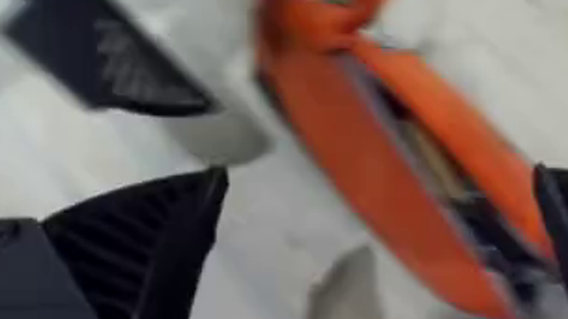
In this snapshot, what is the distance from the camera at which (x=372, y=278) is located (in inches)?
16.03

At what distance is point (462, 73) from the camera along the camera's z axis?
1.355 feet

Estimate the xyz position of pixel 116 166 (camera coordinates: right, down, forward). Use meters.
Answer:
(-0.105, 0.004, 0.454)

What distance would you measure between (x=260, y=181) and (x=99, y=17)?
15.9 cm

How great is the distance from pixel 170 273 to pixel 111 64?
0.18 metres

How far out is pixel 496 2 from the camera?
1.363ft

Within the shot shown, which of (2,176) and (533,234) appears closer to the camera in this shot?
(533,234)

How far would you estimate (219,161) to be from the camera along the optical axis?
44.0cm

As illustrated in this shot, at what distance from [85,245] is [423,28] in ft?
1.05

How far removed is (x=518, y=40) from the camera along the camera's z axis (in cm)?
40.9

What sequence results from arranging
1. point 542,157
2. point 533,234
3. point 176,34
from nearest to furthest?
point 533,234, point 542,157, point 176,34

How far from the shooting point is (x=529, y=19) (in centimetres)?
40.9

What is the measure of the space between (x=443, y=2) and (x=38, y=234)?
33.5cm

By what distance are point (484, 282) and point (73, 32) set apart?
0.22 m

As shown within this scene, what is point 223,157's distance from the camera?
44.0cm

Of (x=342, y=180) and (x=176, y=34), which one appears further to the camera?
(x=176, y=34)

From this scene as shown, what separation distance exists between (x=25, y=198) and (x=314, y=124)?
0.20 metres

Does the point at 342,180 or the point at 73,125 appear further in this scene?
the point at 73,125

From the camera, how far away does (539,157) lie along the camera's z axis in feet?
1.30

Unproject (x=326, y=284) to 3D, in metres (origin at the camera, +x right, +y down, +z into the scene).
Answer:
(0.026, 0.074, 0.413)

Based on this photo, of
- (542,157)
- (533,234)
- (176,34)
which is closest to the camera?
(533,234)

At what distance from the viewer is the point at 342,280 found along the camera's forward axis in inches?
16.18

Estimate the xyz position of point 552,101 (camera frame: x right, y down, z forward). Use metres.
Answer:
(0.163, -0.035, 0.398)
